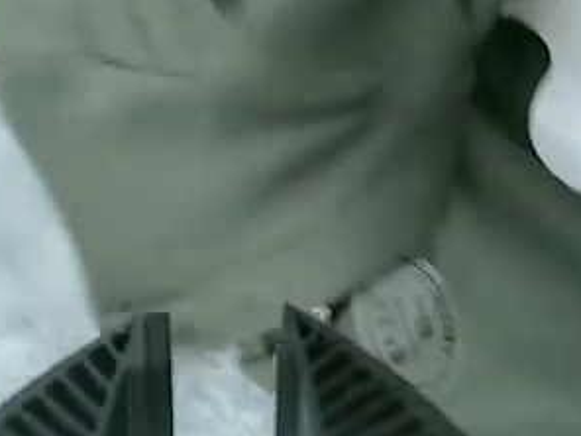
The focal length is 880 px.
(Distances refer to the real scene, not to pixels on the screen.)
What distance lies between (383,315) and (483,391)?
31mm

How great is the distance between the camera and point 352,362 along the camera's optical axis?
12.1 cm

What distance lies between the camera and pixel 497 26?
0.232 m

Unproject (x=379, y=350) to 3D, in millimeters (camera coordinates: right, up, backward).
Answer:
(24, -35, -239)

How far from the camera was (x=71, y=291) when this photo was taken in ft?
0.867

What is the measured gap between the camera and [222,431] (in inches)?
9.84

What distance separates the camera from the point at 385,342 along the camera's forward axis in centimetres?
23.9

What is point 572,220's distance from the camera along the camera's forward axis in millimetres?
226

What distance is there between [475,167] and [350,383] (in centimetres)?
12.6

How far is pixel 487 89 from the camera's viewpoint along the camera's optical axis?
0.232 metres

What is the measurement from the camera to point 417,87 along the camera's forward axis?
19.6 centimetres

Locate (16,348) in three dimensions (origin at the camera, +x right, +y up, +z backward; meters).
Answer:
(-0.084, -0.040, -0.269)

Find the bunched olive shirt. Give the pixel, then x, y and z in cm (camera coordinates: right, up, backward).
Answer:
[580, 303], at (7.1, -2.1, -22.6)
